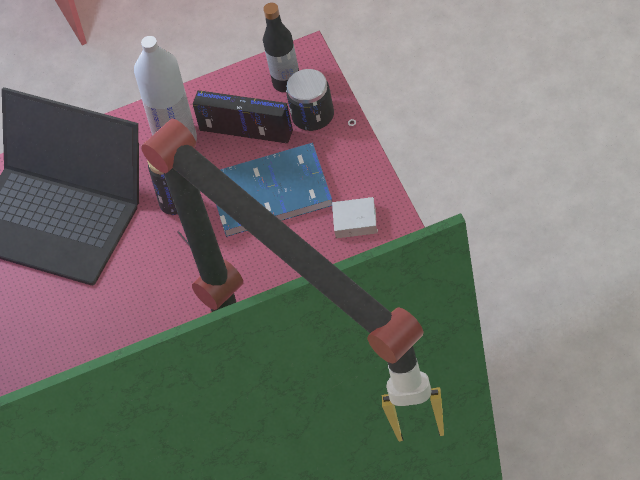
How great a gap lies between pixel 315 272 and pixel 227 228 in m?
0.664

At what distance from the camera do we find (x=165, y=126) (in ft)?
15.890

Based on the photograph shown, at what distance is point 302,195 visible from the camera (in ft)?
17.807

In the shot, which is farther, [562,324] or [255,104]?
[562,324]

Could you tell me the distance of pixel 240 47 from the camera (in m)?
6.894

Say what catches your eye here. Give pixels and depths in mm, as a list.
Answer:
- laptop [65,185]: 5532 mm
- jar [309,100]: 5469 mm

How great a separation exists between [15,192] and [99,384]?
73.6 cm

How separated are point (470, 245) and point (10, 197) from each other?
52.83 inches

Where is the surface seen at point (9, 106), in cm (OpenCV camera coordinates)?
(-62.4, -26.8, 549.2)

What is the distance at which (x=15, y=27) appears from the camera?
7.031 meters

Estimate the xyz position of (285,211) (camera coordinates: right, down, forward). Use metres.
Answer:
(-0.068, -0.056, 5.410)

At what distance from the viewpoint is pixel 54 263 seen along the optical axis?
5420 mm

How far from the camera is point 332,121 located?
555.6cm

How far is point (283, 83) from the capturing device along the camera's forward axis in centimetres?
559.3

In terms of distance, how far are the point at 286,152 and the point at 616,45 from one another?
1.510 m

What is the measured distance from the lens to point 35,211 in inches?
216.65

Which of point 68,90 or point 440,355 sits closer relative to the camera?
point 440,355

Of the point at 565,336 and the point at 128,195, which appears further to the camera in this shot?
the point at 565,336
